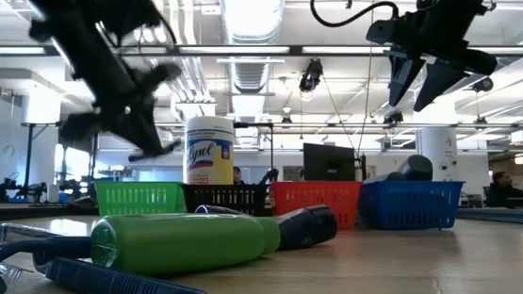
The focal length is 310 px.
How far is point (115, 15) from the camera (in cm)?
38.4
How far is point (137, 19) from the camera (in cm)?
39.9
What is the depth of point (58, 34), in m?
0.375
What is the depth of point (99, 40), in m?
0.391
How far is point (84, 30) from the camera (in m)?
0.380
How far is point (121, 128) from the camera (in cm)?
41.0
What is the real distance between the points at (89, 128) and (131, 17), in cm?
16.3
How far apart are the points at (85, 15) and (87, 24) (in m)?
0.013
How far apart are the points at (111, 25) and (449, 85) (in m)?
0.467
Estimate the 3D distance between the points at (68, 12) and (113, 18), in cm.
5.3
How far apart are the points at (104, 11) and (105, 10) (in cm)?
0.2
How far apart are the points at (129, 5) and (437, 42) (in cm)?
40.9
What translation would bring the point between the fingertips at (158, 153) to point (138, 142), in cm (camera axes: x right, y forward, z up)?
-2.2, -1.9, 1.3
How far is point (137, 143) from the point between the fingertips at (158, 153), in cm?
3.3
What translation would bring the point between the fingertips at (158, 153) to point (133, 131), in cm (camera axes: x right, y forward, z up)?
-3.0, -1.9, 2.9
